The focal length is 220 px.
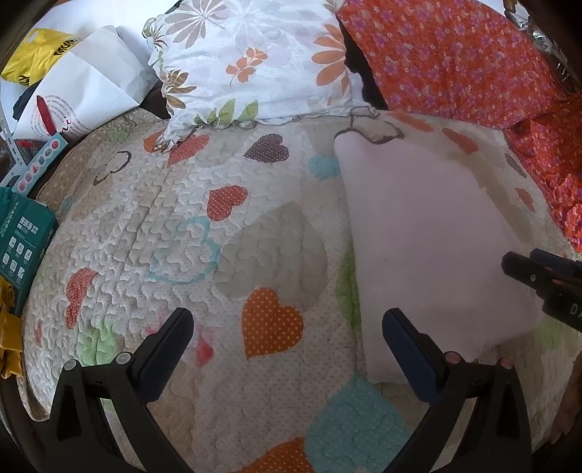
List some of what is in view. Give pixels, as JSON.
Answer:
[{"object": "white paper bag", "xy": [80, 91]}, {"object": "yellow plastic bag", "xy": [33, 58]}, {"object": "teal box", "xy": [22, 237]}]

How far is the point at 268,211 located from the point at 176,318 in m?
0.185

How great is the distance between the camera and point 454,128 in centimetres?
35.2

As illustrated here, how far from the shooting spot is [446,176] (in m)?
0.209

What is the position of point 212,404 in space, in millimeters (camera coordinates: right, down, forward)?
(-61, 129, 138)

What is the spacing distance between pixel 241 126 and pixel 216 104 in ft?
0.232

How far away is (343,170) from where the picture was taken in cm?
24.0

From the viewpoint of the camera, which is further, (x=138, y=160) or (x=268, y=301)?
(x=138, y=160)

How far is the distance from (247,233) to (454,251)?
0.685 feet

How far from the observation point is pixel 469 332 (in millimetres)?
116

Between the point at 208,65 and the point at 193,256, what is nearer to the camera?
the point at 193,256

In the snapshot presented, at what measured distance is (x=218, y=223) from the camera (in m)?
0.257

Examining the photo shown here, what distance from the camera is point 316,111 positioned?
1.218 ft

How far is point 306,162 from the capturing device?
0.305 metres

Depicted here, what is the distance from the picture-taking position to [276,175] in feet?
0.969

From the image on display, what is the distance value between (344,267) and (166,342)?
16.7cm

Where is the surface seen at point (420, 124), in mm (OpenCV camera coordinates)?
(271, -245, 353)

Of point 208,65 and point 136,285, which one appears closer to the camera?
point 136,285
